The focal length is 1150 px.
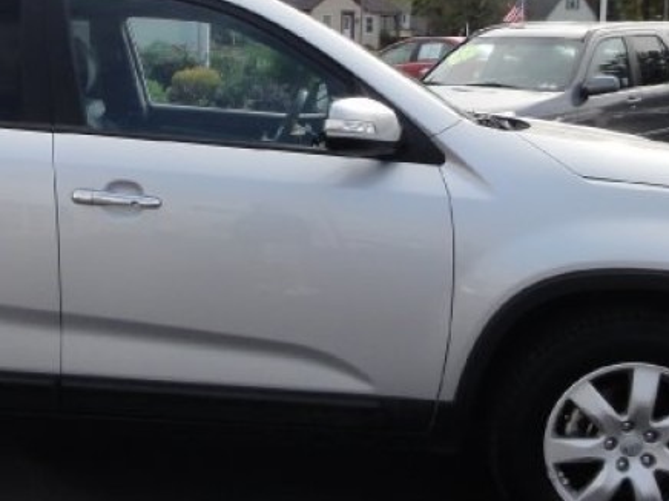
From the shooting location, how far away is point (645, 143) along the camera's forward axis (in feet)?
12.9

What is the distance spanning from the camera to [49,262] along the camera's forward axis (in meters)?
3.26

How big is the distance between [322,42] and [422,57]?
21.3 metres

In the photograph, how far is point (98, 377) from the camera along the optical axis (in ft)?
11.0

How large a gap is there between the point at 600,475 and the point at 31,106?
77.6 inches

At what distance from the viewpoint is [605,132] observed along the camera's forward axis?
13.4ft

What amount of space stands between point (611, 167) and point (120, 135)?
143cm

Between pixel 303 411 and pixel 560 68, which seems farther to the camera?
pixel 560 68

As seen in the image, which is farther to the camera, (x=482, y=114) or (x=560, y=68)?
(x=560, y=68)

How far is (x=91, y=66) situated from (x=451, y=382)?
1411 millimetres

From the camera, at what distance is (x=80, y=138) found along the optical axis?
329 cm

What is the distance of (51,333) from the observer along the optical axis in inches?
131

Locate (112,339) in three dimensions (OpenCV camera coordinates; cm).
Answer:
(-65, 26, 334)

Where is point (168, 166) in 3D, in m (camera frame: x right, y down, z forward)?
(-0.48, -0.24, 3.27)

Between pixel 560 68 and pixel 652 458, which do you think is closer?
pixel 652 458

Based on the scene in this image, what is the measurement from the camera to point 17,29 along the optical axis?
339 centimetres

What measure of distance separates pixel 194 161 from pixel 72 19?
618mm

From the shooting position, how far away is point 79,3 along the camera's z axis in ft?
11.3

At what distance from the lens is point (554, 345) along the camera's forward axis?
342 centimetres

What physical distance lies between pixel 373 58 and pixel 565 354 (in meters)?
1.03

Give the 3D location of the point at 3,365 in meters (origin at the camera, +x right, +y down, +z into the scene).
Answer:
(-0.98, 0.34, 3.35)
